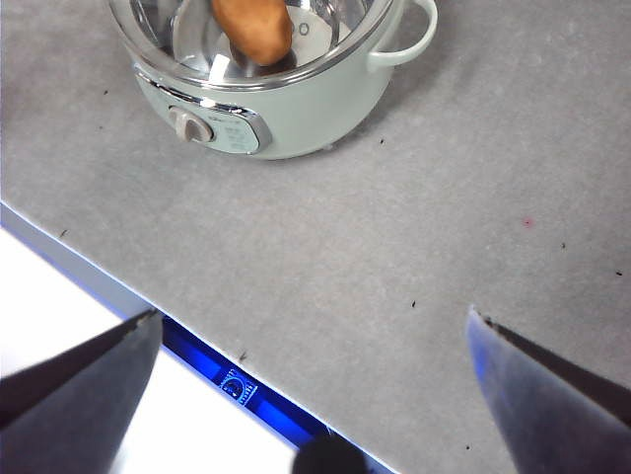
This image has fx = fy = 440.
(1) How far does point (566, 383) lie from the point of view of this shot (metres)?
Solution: 0.092
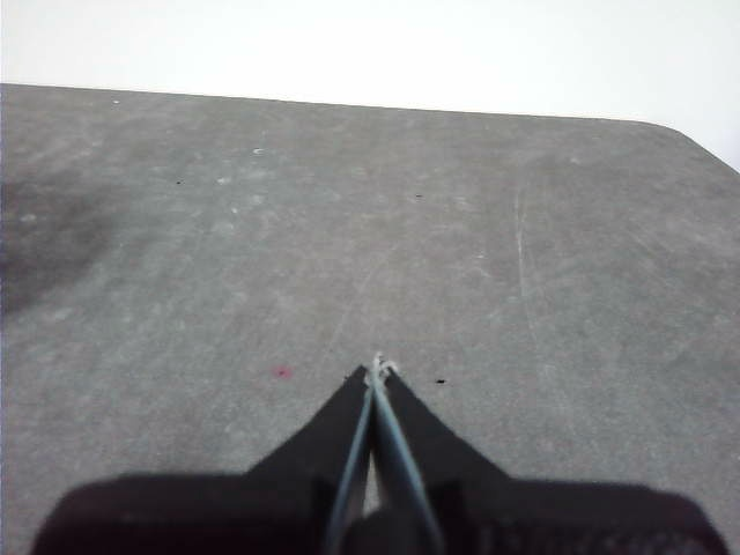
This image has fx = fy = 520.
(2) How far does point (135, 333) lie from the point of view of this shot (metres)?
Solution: 0.314
